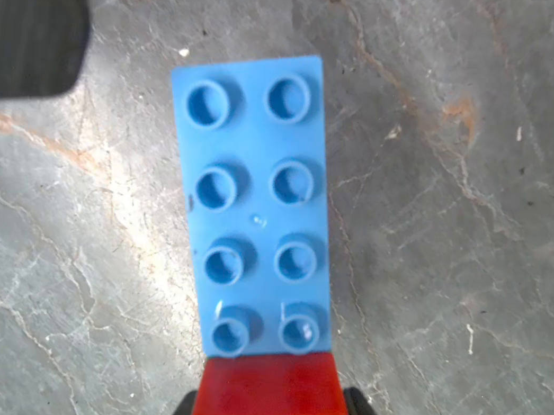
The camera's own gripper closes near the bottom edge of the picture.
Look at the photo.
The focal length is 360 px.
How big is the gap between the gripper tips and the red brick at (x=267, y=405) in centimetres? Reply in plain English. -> 2.4 cm in a straight line.
